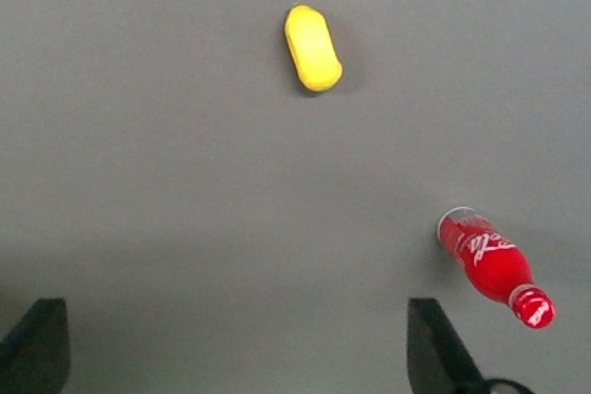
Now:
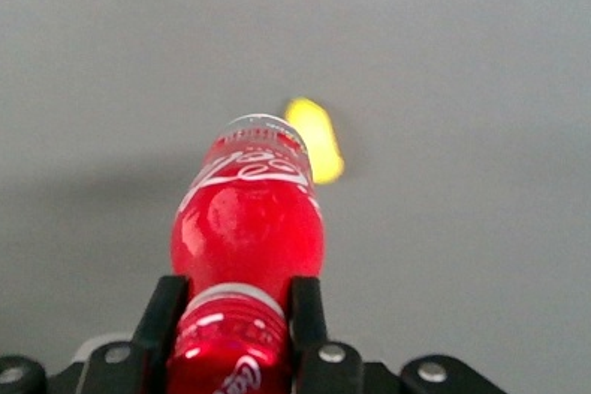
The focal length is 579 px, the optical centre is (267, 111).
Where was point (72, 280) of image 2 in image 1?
[73, 203]
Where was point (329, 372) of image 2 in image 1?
on the gripper
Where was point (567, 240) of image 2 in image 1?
[579, 153]
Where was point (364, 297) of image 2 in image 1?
[371, 217]
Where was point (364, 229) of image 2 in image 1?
[369, 145]
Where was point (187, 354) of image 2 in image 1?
moved
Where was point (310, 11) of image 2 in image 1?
out of view
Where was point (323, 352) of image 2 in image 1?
on the gripper
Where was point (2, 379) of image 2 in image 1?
on the gripper
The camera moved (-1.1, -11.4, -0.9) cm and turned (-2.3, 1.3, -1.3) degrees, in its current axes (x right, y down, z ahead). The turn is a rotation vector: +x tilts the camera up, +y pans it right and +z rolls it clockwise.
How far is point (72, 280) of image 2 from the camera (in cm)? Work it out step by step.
Match in image 1: (73, 203)
Lens distortion: small
Corrected for the turn = (73, 203) rotated by (2.3, -1.3, 1.3) degrees = (58, 175)
Disparity in y = 175 - 280 = -105 px
Pixels from centre = 175 - 111 = 64 px
Depth = (focal length · move down - pixels from centre · move ahead) / disparity = (579 · (-11.4) - 64 · (-0.9)) / (-105) = (-6600.6 - (-57.6)) / (-105) = -6543 / (-105) = 62.3 cm
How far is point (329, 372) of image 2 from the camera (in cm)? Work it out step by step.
Match in image 1: it moves with the camera, so can't triangulate
Depth by eye ≈ 10.2 cm
